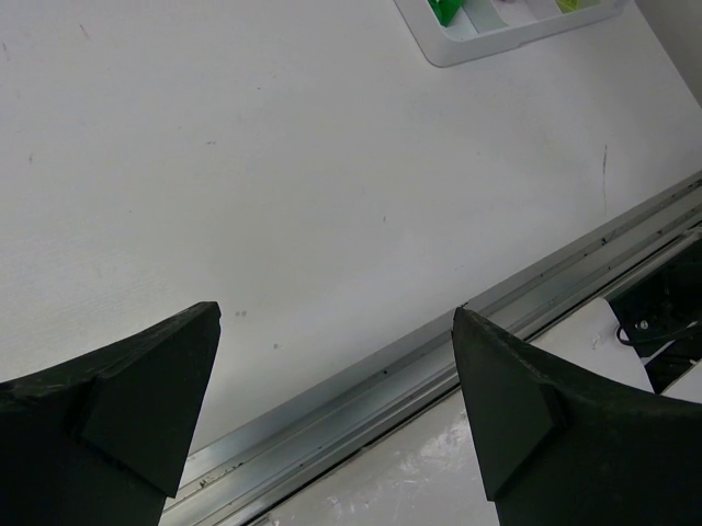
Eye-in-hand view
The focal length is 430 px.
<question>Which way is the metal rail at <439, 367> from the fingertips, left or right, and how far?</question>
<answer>From here, 8.9 cm right.</answer>
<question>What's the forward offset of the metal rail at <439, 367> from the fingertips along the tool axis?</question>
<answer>10.6 cm in the pointing direction.</answer>
